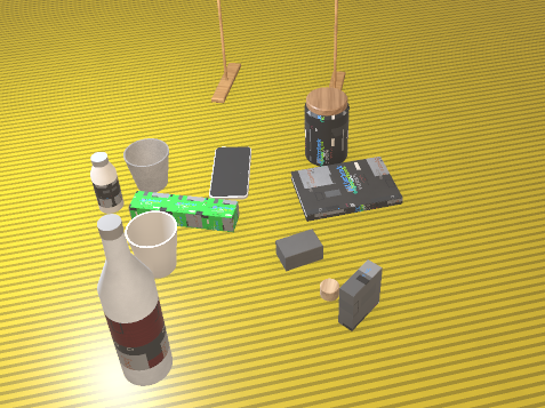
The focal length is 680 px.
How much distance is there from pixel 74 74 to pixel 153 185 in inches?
20.45

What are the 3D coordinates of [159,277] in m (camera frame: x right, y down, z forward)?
(-0.193, 0.124, 1.166)

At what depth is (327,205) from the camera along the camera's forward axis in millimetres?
1261

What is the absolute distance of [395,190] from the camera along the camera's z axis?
1283mm

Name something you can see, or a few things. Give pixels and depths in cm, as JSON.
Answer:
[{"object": "cup", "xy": [153, 234], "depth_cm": 118.5}, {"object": "book", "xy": [345, 189], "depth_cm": 129.1}, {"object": "box", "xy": [359, 295], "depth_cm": 102.8}]

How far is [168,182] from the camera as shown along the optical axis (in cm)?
135.1

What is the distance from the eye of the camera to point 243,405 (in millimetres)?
988

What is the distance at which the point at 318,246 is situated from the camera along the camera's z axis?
1.16m

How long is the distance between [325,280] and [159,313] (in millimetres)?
298

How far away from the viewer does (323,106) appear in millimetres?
1274

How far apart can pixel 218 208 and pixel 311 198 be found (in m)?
0.18

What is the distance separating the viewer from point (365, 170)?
1.33m

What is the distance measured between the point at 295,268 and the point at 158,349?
0.29 metres

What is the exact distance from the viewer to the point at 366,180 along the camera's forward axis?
1308mm

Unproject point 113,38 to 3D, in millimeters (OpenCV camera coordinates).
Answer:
(-425, -443, 1791)
